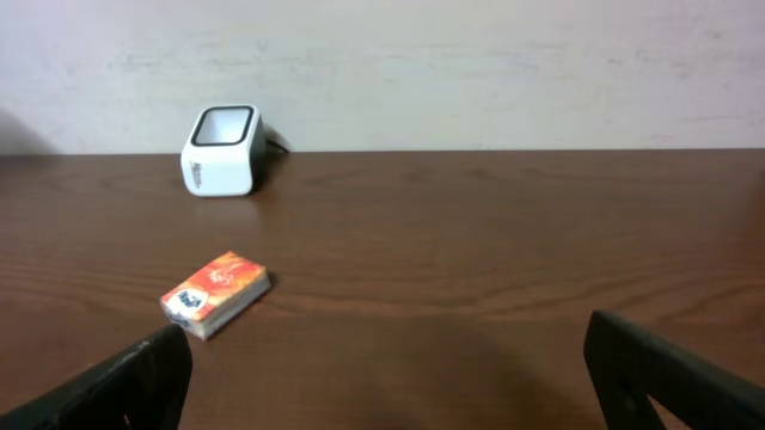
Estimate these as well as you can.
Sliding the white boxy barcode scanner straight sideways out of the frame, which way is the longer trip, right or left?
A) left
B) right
B
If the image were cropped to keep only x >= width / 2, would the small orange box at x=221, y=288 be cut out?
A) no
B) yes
B
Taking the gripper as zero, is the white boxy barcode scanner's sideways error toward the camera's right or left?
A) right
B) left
B
